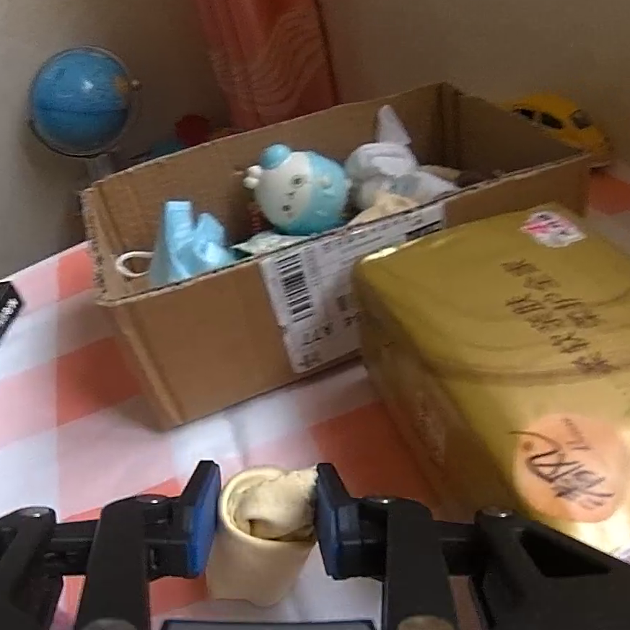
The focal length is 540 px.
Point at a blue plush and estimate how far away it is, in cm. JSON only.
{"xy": [299, 195], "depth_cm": 27.1}
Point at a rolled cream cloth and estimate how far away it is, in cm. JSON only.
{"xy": [265, 536], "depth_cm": 13.7}
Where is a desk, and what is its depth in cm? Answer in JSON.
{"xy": [71, 367], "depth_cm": 28.2}
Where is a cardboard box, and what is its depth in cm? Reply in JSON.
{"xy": [202, 353], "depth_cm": 20.1}
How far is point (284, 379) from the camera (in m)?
0.225
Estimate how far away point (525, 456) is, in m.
0.114
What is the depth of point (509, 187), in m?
0.198
